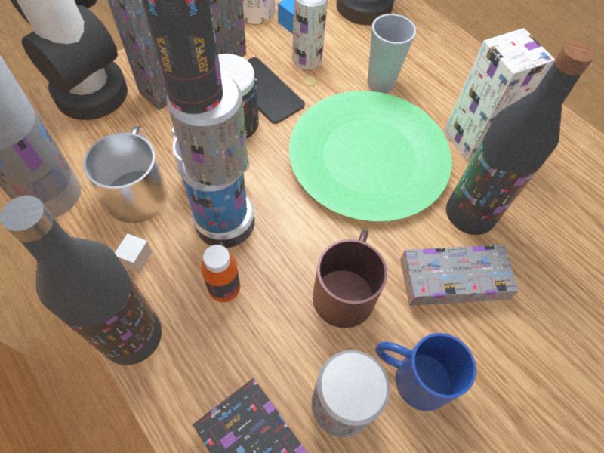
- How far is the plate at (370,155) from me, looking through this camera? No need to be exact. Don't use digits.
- thirty inches
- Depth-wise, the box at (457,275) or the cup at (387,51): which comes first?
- the box
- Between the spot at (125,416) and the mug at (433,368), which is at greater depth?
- the spot at (125,416)
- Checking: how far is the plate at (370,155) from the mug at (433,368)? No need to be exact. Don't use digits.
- thirteen inches
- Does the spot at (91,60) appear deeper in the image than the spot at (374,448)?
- yes
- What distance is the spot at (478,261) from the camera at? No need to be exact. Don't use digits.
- twenty-six inches
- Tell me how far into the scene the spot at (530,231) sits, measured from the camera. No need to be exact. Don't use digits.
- twenty-eight inches
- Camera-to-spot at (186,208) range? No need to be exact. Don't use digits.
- twenty-eight inches
